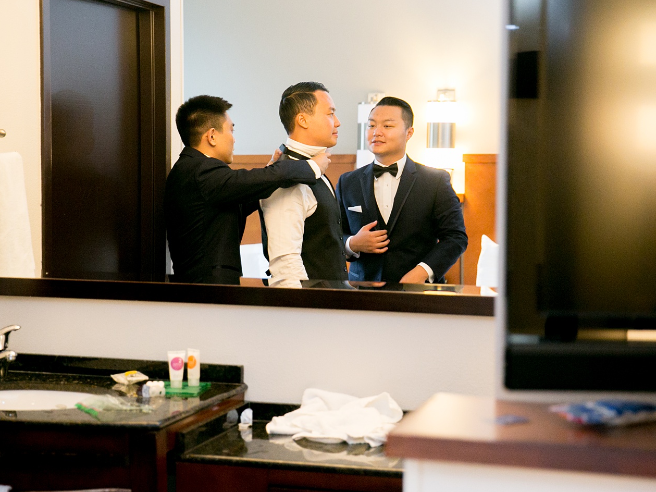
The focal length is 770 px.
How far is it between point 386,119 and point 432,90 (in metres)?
0.14

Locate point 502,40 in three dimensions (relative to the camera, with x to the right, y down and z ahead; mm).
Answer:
(218, -256, 949)

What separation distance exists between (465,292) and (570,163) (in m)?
1.14

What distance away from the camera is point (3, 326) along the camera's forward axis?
2.42 metres

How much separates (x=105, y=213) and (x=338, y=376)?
857mm

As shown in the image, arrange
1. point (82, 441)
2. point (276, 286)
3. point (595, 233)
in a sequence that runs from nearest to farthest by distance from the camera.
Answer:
point (595, 233)
point (82, 441)
point (276, 286)

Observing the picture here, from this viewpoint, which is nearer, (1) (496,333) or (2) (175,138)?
(1) (496,333)

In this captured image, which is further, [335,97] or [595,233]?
[335,97]

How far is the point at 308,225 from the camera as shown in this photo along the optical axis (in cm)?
215

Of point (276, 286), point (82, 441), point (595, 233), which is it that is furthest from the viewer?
point (276, 286)

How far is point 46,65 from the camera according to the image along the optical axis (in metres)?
2.28

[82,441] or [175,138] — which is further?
[175,138]

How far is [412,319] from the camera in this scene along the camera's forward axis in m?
2.11

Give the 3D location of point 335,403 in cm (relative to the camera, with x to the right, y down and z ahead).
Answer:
(2, 43, 209)

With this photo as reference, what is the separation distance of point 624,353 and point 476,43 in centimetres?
126

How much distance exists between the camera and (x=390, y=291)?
2.10 metres

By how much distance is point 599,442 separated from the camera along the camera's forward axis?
0.83m

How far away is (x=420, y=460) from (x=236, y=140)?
1.43 meters

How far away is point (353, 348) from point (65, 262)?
92 centimetres

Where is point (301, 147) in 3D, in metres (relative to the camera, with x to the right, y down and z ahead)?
(-0.07, -0.27, 2.13)

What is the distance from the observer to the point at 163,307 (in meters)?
2.28

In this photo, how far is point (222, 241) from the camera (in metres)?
2.21

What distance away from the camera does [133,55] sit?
2265 mm
